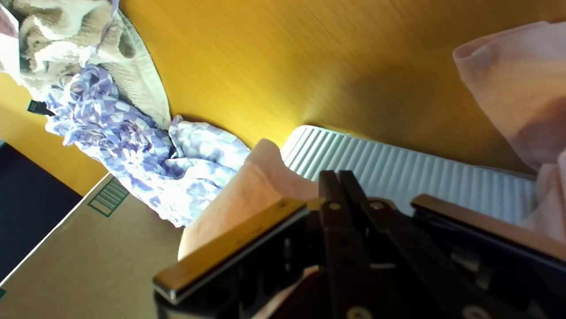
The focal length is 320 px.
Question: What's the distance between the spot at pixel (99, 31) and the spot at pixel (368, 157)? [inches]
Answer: 9.5 inches

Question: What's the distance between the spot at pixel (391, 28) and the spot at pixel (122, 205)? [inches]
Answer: 17.8 inches

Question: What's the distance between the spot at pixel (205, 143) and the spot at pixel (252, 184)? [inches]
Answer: 6.6 inches

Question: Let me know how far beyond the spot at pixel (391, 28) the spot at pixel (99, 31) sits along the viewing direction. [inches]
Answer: 3.0 inches

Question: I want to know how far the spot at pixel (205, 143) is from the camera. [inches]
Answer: 13.3 inches

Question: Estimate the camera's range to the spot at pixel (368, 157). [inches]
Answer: 9.4 inches

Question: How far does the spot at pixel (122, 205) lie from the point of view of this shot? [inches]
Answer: 19.3 inches

